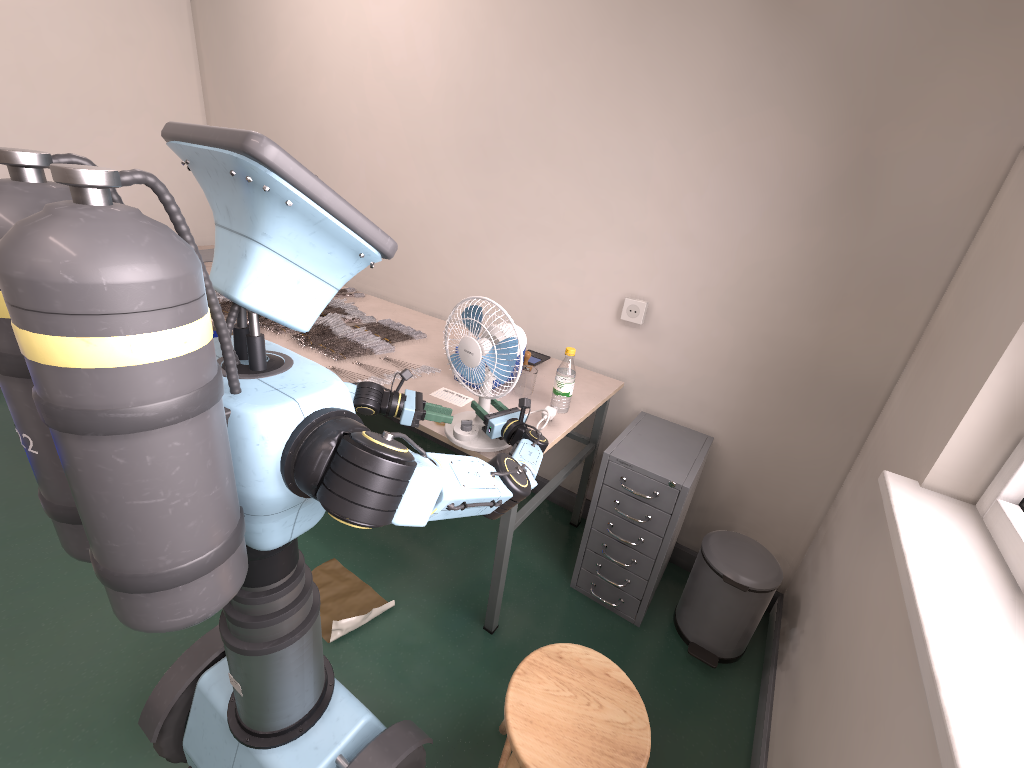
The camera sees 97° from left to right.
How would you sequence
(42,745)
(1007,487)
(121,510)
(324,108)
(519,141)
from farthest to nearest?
(324,108)
(519,141)
(42,745)
(1007,487)
(121,510)

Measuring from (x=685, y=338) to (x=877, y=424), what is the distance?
62.0 cm

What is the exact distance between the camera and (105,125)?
246.4 centimetres

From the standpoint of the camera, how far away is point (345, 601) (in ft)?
5.07

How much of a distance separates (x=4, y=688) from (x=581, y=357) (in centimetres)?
199.9

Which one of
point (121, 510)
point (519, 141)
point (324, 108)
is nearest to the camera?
point (121, 510)

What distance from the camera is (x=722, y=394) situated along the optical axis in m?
1.61

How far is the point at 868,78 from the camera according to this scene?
46.60 inches

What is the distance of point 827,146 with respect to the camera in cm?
126.7

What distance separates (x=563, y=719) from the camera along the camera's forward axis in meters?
0.88

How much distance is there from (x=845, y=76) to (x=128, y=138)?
3411 mm

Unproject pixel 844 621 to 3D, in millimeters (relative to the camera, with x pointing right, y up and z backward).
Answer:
(764, -546, -1033)

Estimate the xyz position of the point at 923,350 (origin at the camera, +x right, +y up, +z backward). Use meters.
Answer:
(1.111, 0.090, -1.214)

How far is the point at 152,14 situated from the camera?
8.124ft

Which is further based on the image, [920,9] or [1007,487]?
[920,9]

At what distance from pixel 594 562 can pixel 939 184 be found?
4.902 ft

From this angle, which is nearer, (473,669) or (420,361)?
(473,669)

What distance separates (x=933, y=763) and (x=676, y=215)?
1.42 metres

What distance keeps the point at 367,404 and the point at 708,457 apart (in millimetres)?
1279

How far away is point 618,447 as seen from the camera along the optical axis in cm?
151.1

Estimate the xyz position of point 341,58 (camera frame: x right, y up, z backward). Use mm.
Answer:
(-801, 1529, -2113)

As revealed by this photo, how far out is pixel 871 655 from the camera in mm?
845

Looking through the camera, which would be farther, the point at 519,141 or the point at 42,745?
the point at 519,141
